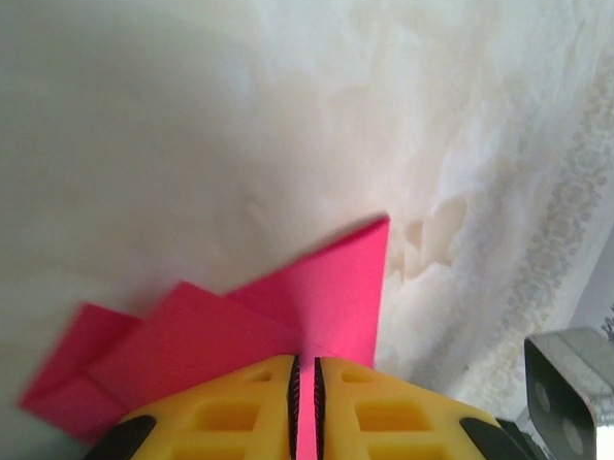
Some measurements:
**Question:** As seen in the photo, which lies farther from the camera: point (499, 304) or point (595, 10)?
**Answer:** point (499, 304)

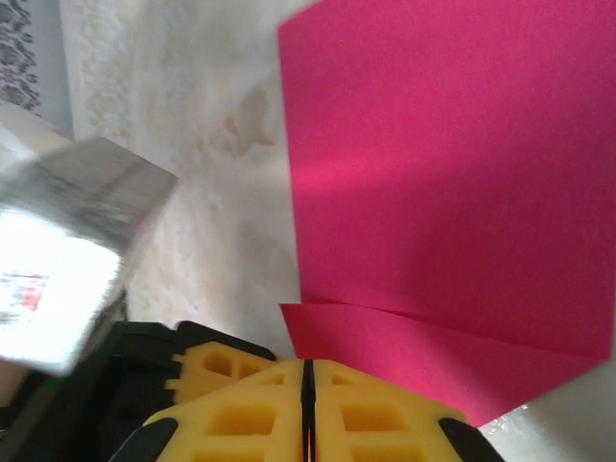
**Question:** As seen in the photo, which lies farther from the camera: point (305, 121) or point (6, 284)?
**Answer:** point (305, 121)

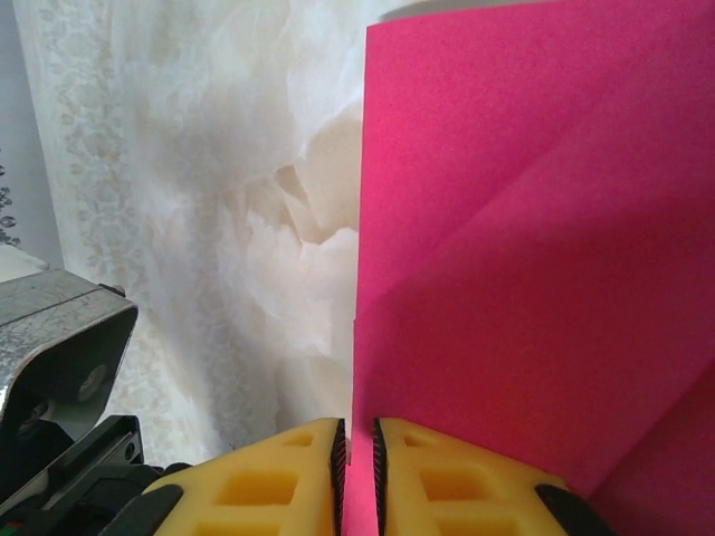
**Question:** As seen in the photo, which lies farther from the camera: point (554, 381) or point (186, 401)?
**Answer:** point (186, 401)

